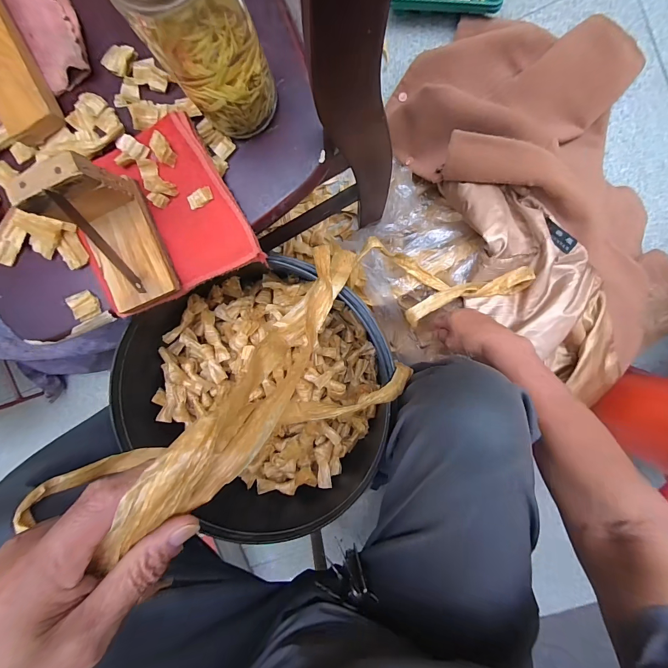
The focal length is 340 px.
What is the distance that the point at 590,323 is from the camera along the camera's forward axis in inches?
21.29

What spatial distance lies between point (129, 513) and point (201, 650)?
308mm

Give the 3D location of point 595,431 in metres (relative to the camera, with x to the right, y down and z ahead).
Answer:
(0.256, 0.096, 0.334)

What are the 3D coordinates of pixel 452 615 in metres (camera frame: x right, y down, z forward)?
(0.108, 0.255, 0.310)

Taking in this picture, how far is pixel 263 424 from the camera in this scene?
22.6cm

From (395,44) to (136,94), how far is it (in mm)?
620

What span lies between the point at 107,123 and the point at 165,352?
25.8 centimetres

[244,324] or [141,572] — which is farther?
[244,324]

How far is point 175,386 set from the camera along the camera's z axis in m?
0.456

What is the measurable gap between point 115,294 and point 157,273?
0.048 metres

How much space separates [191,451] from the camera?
7.12 inches

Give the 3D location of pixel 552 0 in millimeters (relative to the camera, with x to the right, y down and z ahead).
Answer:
(430, -657, 674)

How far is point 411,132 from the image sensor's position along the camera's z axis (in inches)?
25.02

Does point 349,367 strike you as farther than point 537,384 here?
Yes

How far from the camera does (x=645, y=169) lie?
2.246 ft

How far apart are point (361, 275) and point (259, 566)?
29.20 inches

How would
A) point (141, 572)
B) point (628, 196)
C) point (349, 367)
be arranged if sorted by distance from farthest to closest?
1. point (628, 196)
2. point (349, 367)
3. point (141, 572)

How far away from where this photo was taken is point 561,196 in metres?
0.511

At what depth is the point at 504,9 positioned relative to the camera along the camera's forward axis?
27.00 inches

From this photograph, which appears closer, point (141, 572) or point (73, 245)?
point (141, 572)

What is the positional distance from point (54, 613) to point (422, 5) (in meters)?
0.962

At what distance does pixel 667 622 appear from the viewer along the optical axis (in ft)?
0.725

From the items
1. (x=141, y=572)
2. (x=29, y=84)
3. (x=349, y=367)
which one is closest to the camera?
(x=141, y=572)
